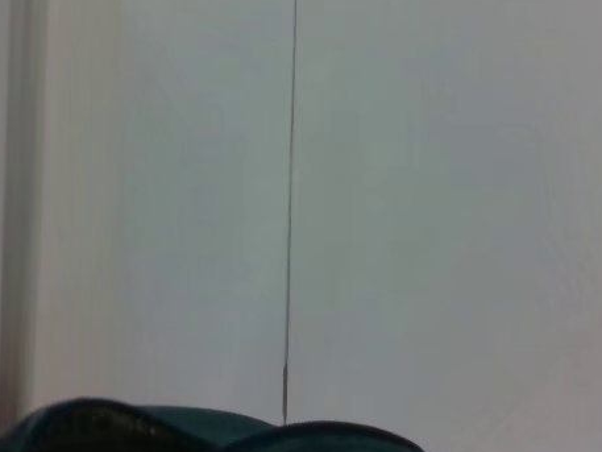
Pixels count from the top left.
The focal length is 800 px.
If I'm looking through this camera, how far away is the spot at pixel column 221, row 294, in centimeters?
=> Approximately 79.2 cm.
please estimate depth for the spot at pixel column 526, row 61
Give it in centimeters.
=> 50.7 cm, roughly.
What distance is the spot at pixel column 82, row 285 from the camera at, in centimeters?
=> 110.8 cm, roughly.
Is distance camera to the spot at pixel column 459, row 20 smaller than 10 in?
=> No
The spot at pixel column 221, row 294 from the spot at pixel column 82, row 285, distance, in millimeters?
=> It's about 388 mm.
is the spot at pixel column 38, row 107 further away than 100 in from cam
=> No
